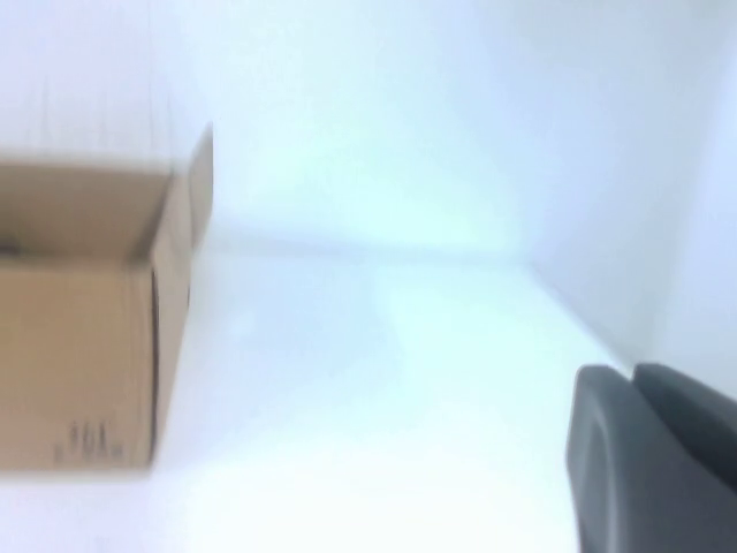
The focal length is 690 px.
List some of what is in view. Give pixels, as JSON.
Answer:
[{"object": "box", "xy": [81, 312]}]

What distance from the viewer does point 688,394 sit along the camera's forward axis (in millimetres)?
103

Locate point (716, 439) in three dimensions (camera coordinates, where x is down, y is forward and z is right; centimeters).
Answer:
(2.1, 9.3, 4.8)

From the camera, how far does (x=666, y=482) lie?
8.0 cm

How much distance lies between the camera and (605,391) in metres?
0.104

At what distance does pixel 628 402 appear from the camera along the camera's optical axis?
0.100m

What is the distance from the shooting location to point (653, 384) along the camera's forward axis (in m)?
0.107

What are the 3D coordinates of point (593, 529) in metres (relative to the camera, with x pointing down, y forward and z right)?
(0.037, 0.106, 0.036)

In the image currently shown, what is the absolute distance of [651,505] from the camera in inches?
2.95

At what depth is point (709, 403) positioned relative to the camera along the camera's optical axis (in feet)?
0.328

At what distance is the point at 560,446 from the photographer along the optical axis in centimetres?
43.1
